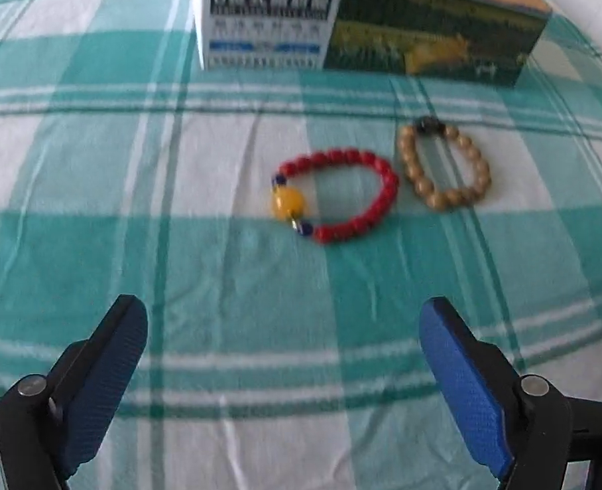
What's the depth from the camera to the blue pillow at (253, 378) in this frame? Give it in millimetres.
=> The camera can't see the blue pillow from here.
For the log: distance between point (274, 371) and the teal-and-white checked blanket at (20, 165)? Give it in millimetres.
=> About 179 millimeters, straight-line.
